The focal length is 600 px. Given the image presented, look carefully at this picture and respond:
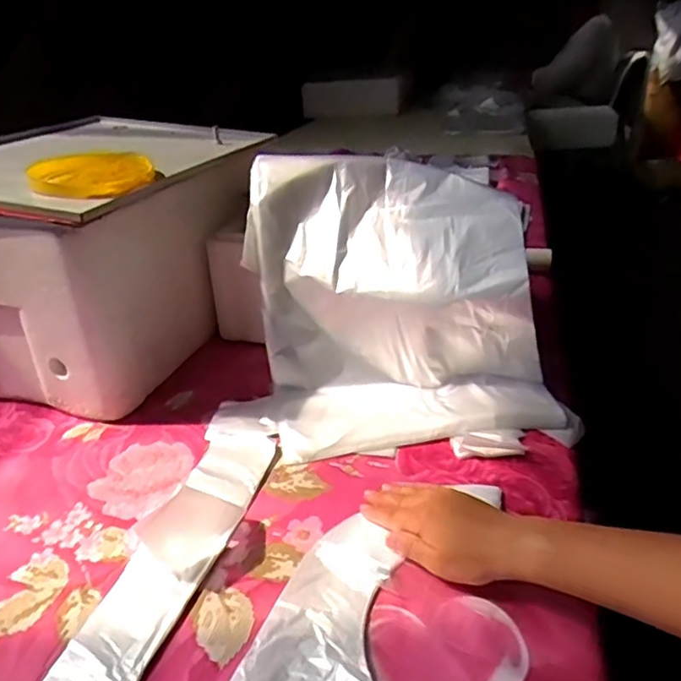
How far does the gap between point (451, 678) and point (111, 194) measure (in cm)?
53.1

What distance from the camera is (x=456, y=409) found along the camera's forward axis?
649 millimetres

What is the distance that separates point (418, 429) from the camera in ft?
2.06

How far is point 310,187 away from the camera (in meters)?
0.71

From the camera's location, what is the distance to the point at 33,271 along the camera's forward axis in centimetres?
59.3

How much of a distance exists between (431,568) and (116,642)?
24.0cm

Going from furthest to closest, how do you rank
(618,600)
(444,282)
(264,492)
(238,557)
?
(444,282) > (264,492) > (238,557) > (618,600)

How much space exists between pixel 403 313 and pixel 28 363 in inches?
16.67

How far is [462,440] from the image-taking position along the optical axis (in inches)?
23.73

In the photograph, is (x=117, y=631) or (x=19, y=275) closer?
(x=117, y=631)

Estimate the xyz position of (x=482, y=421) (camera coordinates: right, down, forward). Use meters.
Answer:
(0.148, 0.084, 0.628)

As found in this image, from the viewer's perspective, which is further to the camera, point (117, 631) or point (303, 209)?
point (303, 209)

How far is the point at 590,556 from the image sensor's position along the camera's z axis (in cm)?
40.1

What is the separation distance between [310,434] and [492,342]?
226 millimetres

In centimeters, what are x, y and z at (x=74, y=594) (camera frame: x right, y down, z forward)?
(-21.3, 20.4, 48.4)

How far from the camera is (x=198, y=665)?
0.43 metres

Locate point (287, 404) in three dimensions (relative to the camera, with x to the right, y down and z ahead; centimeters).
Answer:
(-6.0, 7.2, 68.3)

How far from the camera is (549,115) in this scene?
2647 millimetres

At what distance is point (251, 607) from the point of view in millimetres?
468

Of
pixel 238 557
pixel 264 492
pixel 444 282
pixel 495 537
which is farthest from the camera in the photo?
pixel 444 282

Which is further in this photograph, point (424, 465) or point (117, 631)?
point (424, 465)

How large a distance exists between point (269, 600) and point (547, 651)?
207 mm

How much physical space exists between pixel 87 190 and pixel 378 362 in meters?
0.36
